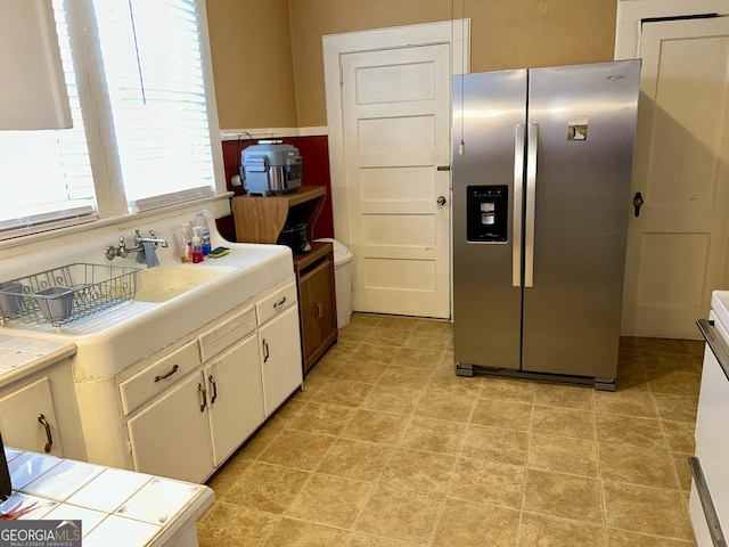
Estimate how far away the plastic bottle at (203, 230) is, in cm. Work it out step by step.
Edge pixels: (197, 211), (210, 252)
Real size ≈ 22.5 cm
Size in the image = √((210 − 197)² + (252 − 211)²) = 43 px
Focal length ≈ 540 px
Distance from the camera = focal length × real size / size in the image = 540 × 22.5 / 43 = 282.6 cm
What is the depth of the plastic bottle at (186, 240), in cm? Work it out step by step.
Edge pixels: (186, 222), (187, 262)
Real size ≈ 20.4 cm
Size in the image = √((187 − 186)² + (262 − 222)²) = 40 px
Distance from the camera = focal length × real size / size in the image = 540 × 20.4 / 40 = 275.4 cm
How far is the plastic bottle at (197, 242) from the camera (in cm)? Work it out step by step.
Edge pixels: (195, 226), (198, 263)
Real size ≈ 19.2 cm
Size in the image = √((198 − 195)² + (263 − 226)²) = 37 px
Distance from the camera = focal length × real size / size in the image = 540 × 19.2 / 37 = 280.2 cm
